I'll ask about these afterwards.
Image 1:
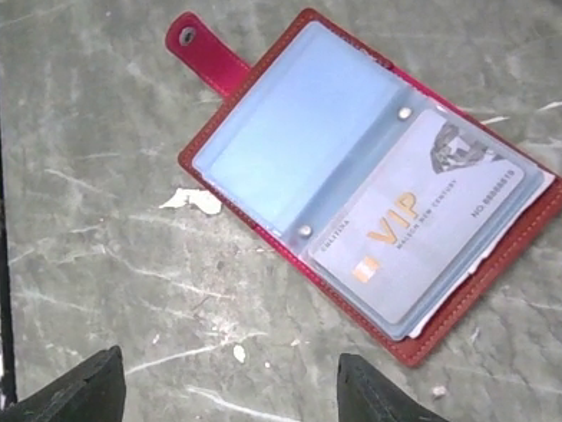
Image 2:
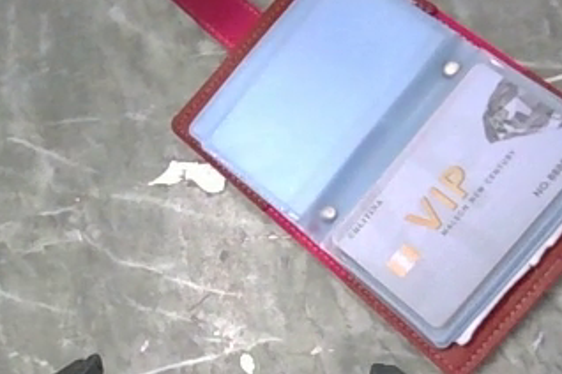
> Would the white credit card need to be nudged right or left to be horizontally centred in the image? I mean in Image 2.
left
